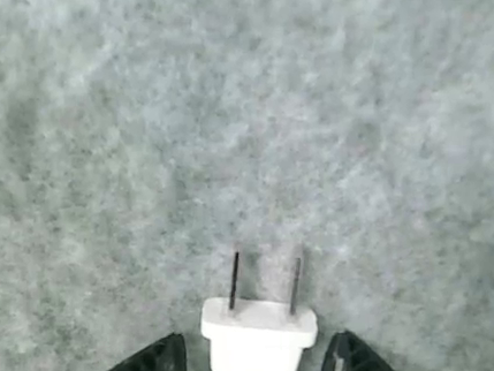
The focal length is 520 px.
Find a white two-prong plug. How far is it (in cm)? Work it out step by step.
Pixel: (260, 338)
Edge pixels: (211, 363), (313, 343)
Apparent size = sqrt((313 - 211)**2 + (363 - 343)**2) = 104 px
True size ~ 2.6 cm
Distance = focal length * true size / apparent size = 520 * 2.6 / 104 = 13.0 cm
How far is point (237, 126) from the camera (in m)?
0.117
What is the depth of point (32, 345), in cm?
14.9
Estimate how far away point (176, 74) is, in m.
0.115
